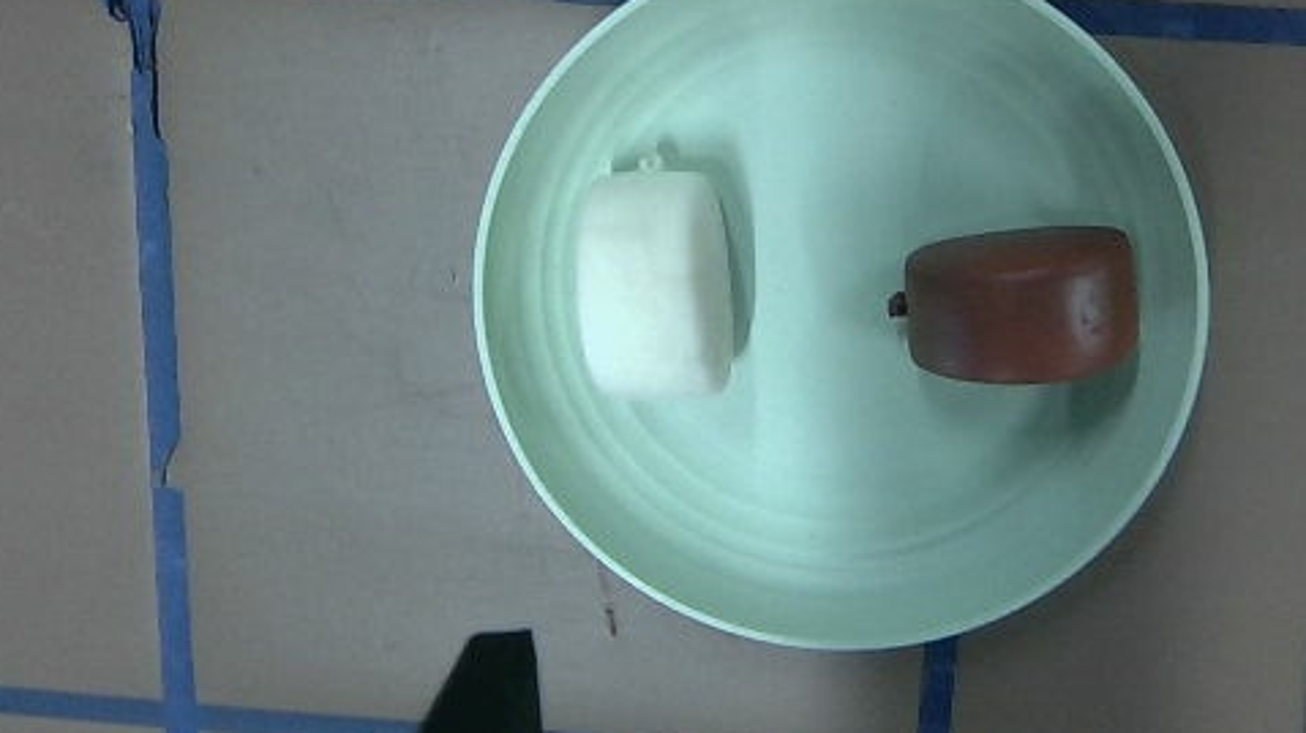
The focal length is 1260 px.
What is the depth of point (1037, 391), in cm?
36.8
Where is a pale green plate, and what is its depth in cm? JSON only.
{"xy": [879, 102], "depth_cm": 35.1}
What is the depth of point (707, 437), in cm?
37.4
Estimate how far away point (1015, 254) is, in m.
0.327
